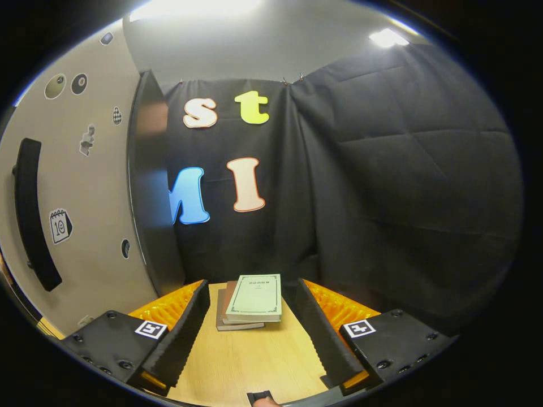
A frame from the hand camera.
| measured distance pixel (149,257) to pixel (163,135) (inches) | 18.4 |
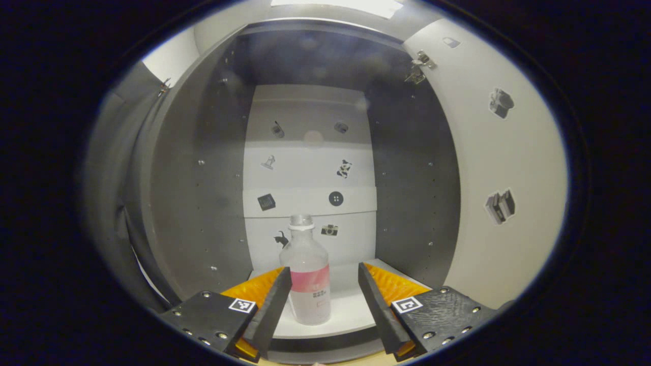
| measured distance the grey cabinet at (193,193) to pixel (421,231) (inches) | 15.5 |
